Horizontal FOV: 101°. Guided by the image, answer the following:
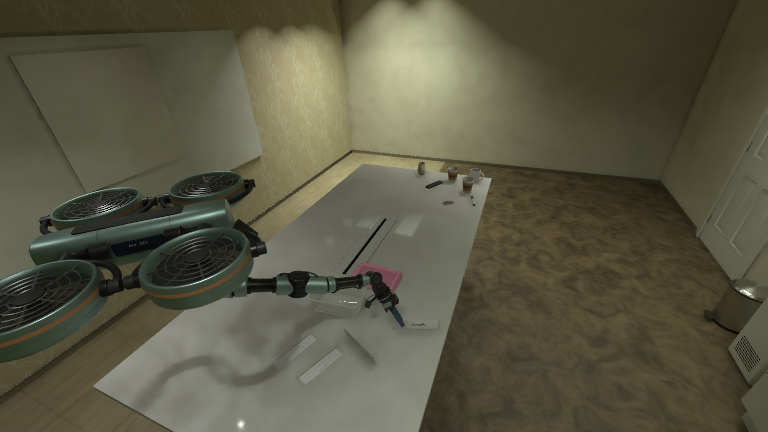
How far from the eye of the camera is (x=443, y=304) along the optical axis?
1510 millimetres

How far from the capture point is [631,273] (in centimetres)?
313.0

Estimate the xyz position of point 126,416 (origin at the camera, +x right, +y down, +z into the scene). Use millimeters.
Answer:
(-1713, 1334, 2139)

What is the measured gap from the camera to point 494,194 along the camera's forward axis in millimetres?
4677

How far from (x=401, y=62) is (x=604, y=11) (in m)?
2.798

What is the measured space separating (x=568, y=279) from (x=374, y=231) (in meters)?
2.159

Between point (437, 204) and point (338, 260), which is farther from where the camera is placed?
point (437, 204)

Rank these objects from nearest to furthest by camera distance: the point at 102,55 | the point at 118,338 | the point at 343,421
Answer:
the point at 343,421 < the point at 102,55 < the point at 118,338

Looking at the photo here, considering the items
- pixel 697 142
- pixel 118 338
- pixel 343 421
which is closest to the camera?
pixel 343 421

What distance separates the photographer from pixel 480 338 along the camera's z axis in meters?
2.556

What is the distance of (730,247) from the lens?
307.0 centimetres

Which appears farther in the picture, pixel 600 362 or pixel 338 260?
pixel 600 362

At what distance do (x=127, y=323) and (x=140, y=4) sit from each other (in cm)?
270.9

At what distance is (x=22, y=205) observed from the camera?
2166 millimetres

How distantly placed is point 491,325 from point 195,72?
360.8cm

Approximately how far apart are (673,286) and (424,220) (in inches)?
102.15

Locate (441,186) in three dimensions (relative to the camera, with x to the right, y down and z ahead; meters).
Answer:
(0.466, -0.239, 2.609)

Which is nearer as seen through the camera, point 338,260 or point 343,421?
point 343,421

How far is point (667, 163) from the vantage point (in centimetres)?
460.6

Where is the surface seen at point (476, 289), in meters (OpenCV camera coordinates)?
(0.871, 0.692, 3.027)

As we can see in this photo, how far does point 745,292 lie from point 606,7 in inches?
142.30

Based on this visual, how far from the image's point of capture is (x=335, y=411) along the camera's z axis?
3.632ft

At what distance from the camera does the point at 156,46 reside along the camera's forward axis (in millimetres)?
2779
